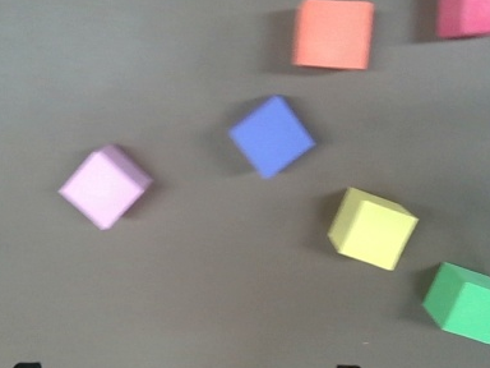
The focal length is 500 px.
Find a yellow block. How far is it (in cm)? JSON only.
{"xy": [370, 231], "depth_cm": 51.7}
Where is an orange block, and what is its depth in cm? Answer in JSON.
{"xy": [333, 28], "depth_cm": 46.8}
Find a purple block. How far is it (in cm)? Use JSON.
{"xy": [106, 184], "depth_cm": 51.6}
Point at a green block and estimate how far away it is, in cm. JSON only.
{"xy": [468, 306], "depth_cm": 53.0}
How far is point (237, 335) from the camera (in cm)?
62.1
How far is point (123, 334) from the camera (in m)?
0.626
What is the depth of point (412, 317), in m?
0.607
